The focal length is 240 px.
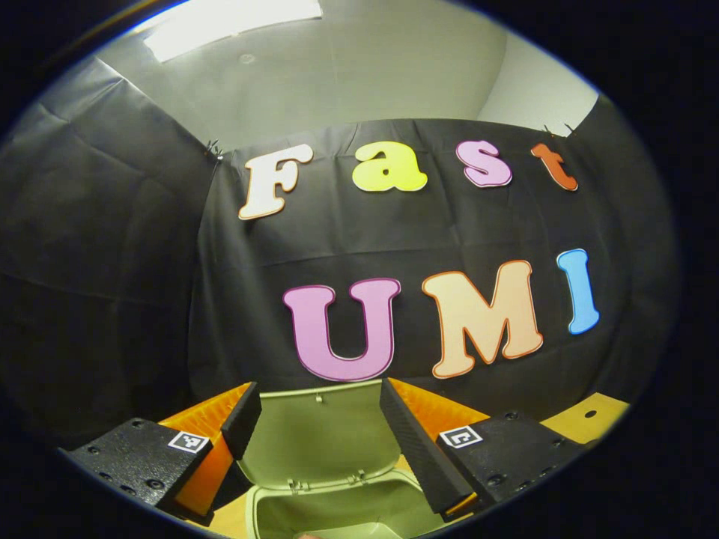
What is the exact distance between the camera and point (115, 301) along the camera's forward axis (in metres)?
0.317

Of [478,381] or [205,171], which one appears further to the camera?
[205,171]

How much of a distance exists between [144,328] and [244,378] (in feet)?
1.054

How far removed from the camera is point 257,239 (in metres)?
0.650

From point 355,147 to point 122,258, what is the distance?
2.586ft

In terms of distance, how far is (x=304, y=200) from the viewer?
0.673 metres

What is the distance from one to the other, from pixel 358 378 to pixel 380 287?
0.264 meters

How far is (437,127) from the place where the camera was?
0.721 meters

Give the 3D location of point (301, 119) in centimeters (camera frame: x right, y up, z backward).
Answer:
(-37.8, 128.7, -142.9)

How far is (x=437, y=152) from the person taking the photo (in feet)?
2.260

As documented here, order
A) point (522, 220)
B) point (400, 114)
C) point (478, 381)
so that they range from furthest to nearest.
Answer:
point (400, 114), point (522, 220), point (478, 381)

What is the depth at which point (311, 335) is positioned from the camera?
22.67 inches

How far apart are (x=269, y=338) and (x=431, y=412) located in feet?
1.868

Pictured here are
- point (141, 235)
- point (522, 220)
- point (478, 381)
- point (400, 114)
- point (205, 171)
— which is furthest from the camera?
point (400, 114)

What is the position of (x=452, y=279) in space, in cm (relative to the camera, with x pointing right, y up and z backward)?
(23.9, -2.8, -57.7)

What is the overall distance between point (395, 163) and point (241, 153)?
1.959ft

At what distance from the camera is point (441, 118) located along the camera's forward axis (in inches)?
28.97

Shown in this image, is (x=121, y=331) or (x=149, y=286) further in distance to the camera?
(x=149, y=286)

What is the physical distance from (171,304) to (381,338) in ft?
1.887

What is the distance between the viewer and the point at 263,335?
0.580 meters

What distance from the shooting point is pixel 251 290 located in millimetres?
611

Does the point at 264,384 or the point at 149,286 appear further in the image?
the point at 264,384

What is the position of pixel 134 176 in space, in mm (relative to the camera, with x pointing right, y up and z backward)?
(-564, 287, -363)
